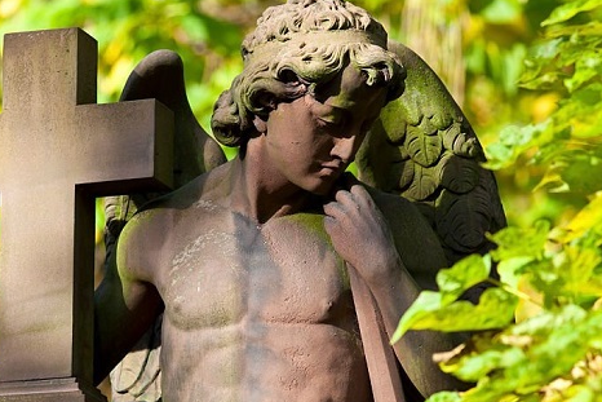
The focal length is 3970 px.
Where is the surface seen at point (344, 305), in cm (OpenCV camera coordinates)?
(10, 24, 899)

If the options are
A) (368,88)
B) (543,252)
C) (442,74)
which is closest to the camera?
(543,252)

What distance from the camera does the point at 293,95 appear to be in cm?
887

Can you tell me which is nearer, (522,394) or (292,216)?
(522,394)

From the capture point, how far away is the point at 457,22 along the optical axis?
19.2 m

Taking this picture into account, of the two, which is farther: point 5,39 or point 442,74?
point 442,74

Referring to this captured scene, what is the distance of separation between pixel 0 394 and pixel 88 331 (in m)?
0.36

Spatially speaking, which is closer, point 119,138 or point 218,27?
point 119,138

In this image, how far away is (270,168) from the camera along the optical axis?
9119mm

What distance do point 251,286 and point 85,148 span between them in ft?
2.35

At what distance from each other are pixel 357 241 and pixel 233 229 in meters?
0.50

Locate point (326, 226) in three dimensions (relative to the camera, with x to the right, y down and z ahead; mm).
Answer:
(57, 59, 9015)

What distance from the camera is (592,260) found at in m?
6.44

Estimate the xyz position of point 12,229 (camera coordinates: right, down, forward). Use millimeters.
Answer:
(-695, 68, 9568)

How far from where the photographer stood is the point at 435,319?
6489 millimetres

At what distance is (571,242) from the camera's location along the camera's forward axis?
659 cm

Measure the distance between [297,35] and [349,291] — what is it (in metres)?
0.59

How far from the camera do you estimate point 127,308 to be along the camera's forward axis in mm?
9556

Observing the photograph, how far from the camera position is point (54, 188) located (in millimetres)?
9545

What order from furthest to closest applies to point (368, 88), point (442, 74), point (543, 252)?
point (442, 74), point (368, 88), point (543, 252)

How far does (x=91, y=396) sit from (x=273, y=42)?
915 millimetres

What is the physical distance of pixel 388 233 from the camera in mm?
8913

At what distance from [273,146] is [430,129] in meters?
1.10
